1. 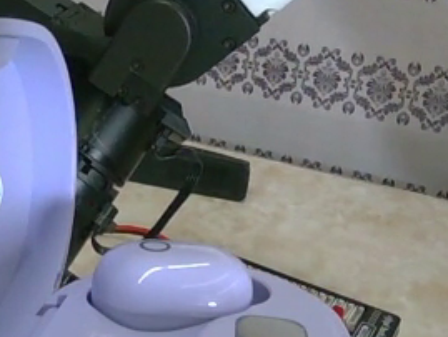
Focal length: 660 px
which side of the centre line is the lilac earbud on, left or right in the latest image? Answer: left
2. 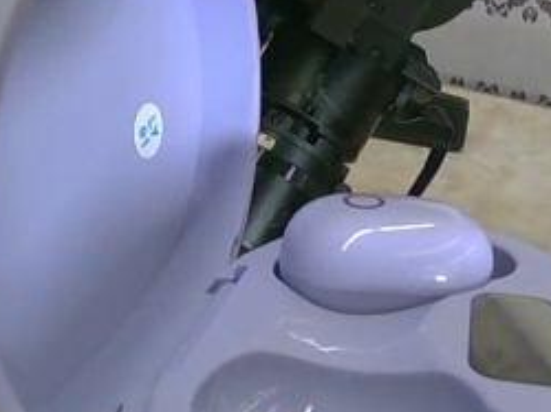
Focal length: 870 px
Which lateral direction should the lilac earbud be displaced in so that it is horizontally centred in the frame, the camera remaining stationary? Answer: left
